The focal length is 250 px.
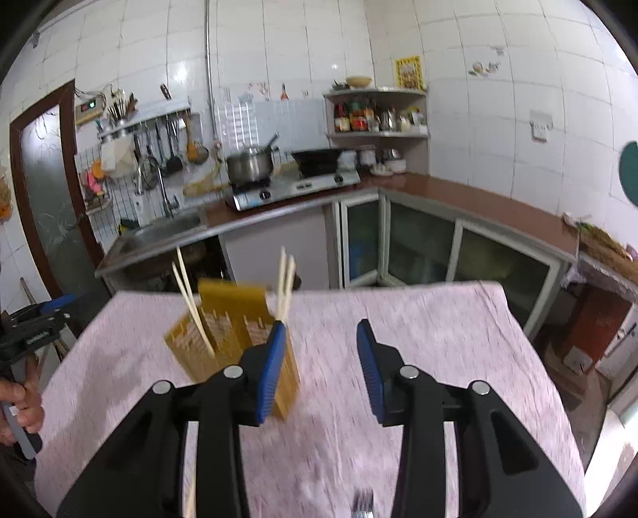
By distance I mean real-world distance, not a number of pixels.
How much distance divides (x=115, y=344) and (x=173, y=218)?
1005mm

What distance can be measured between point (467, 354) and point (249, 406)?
1.339 feet

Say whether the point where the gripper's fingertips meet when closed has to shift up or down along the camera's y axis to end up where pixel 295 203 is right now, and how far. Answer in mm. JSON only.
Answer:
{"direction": "up", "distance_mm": 315}

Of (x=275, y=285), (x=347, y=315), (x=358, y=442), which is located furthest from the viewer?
(x=275, y=285)

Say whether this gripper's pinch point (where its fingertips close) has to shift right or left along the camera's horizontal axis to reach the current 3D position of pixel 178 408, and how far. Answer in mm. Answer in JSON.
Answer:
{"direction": "left", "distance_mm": 48}

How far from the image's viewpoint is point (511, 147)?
1000 mm

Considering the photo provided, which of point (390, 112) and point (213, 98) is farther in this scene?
point (390, 112)

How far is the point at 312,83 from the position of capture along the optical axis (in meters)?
1.45

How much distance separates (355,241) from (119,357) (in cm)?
130.4

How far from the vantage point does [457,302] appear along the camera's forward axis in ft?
1.51

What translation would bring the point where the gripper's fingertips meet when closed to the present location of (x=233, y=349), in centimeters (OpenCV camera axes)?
(-11.6, 8.1, 17.1)

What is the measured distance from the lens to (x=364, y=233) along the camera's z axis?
1.47 meters

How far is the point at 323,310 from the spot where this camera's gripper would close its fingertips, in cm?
36.9

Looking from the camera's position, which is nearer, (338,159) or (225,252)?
(225,252)

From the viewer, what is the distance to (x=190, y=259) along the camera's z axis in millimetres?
1042

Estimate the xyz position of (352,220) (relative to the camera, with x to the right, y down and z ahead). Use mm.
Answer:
(187, -237, 1373)

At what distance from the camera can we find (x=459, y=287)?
0.50 meters

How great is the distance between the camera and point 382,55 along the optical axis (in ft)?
4.79

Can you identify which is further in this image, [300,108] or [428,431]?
[300,108]

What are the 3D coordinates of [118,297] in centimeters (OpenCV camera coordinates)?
(-62.0, 10.8, 56.2)

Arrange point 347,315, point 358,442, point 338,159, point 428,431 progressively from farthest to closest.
point 338,159, point 347,315, point 358,442, point 428,431

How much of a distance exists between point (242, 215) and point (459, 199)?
108.3cm

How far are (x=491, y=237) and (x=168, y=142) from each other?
5.614ft

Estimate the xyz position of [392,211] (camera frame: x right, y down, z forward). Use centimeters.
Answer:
(43.4, -29.7, 139.0)

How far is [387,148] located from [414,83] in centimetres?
60.3

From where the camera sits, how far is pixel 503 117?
95.5 centimetres

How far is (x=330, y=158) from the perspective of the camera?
4.373 feet
